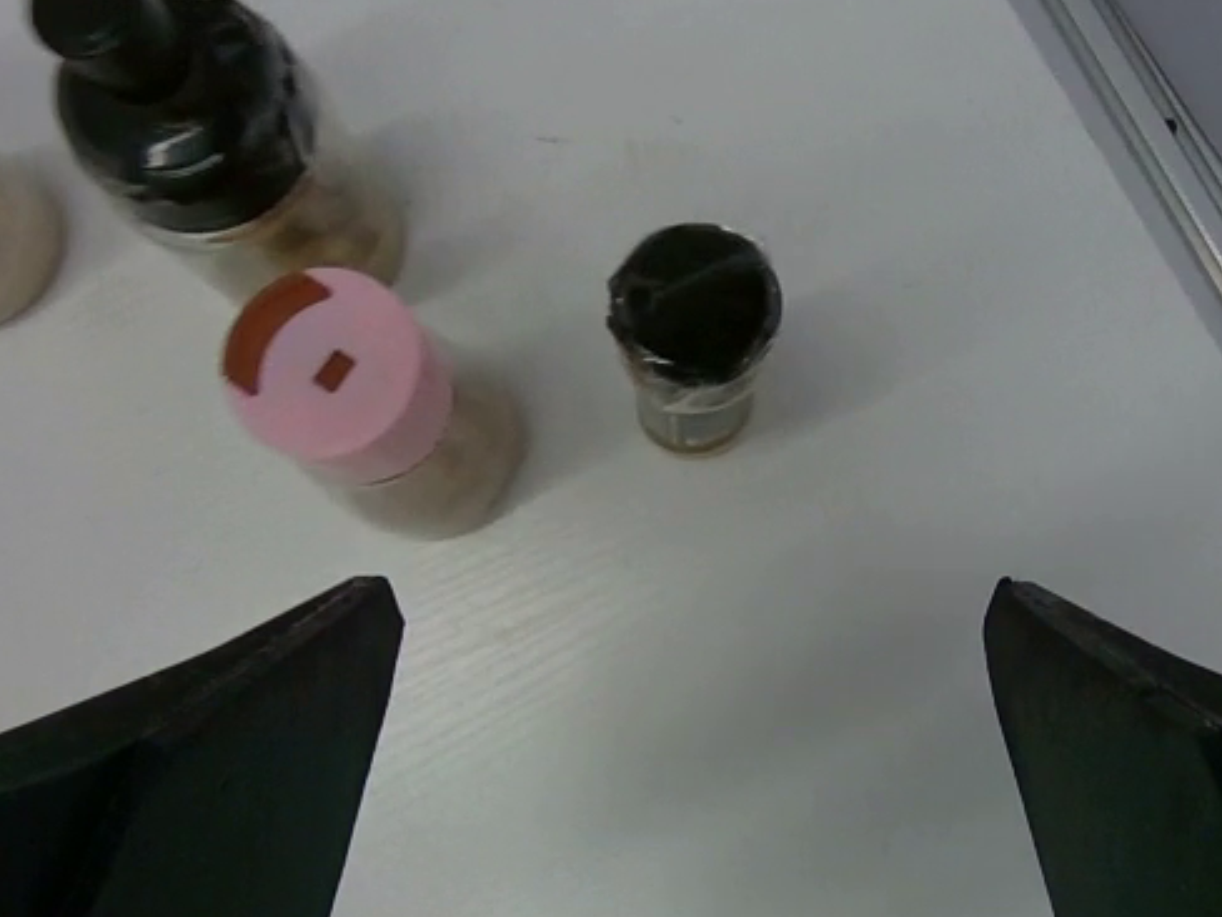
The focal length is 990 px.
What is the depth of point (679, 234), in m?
0.236
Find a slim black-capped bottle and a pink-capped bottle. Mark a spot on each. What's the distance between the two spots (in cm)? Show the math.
Slim black-capped bottle: at (694, 326), depth ≈ 23.2 cm
Pink-capped bottle: at (356, 392), depth ≈ 22.4 cm
Offset across the image ≈ 7.8 cm
Depth offset = 23.2 - 22.4 = 0.8 cm
Distance = √(offset across the image² + depth offset²) = √(7.8² + 0.8²) = 7.8 cm
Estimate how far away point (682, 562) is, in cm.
32.4
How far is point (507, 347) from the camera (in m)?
0.336
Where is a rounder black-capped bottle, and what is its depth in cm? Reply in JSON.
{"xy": [196, 116], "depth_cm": 23.0}
